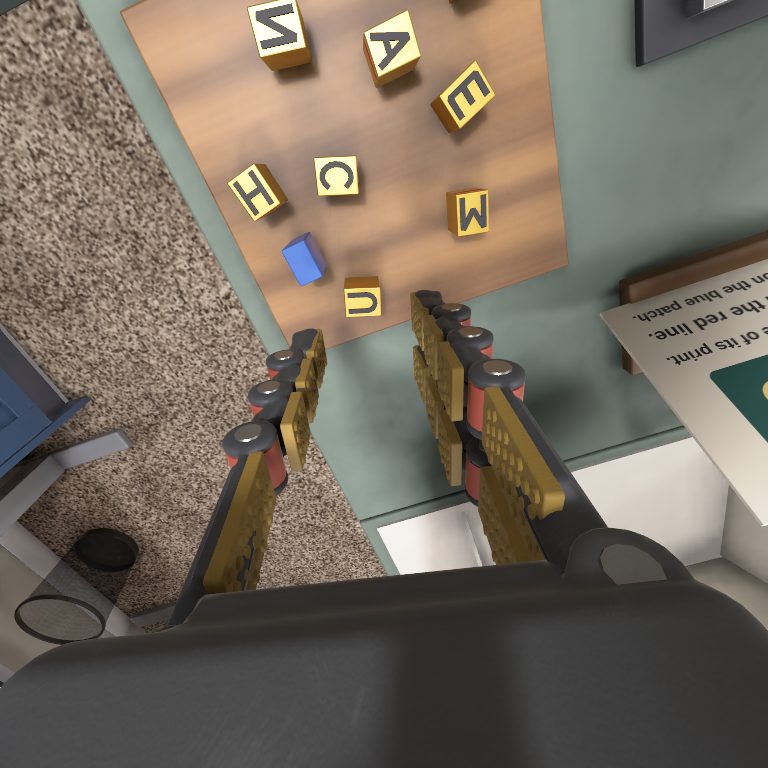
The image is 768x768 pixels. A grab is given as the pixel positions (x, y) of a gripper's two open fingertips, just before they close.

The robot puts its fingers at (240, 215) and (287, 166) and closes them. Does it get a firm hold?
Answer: Yes

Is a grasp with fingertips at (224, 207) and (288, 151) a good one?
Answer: Yes

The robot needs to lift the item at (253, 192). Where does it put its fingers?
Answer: [[234, 210], [292, 170]]

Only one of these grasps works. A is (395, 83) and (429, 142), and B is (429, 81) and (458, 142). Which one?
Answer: B

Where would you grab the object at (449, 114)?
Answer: [[434, 64], [478, 135]]

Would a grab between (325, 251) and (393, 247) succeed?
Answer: No

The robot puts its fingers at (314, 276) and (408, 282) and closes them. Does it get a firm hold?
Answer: No

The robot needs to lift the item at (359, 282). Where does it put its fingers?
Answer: [[329, 293], [394, 290]]

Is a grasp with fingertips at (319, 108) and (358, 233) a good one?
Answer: Yes

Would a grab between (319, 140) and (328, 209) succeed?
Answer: Yes

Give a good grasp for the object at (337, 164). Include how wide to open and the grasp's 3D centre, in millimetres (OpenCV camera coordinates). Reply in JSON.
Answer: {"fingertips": [[300, 176], [377, 172]], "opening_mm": 44, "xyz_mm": [-26, -119, 223]}

